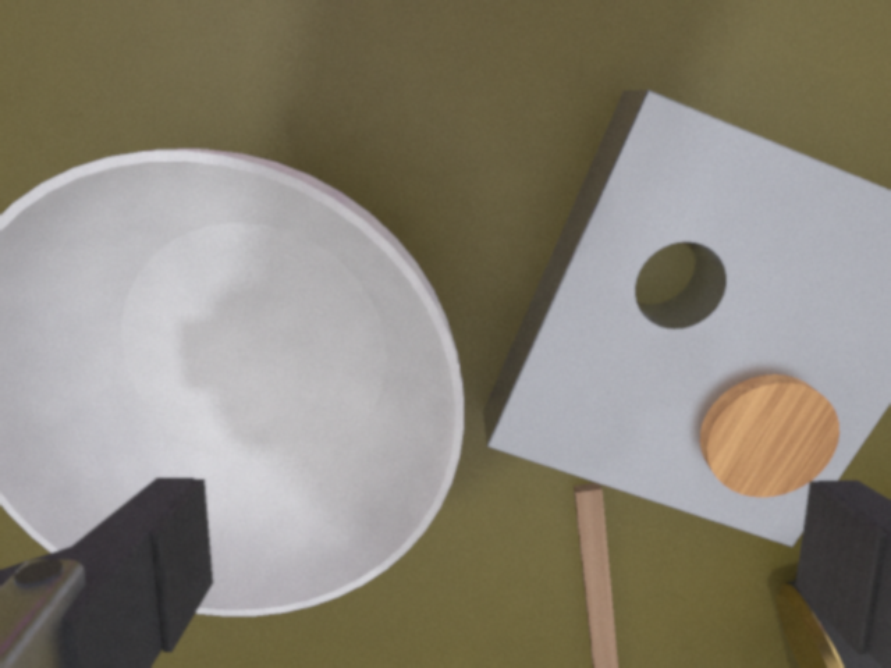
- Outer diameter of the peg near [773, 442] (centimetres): 4.9
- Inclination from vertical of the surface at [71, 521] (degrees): 5
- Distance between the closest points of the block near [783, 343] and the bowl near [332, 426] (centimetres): 1.9
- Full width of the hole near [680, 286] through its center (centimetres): 3.3
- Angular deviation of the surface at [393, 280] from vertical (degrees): 42
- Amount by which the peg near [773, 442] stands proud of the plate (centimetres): 0.8
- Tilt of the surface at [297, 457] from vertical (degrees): 88
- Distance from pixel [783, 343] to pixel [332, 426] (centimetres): 18.1
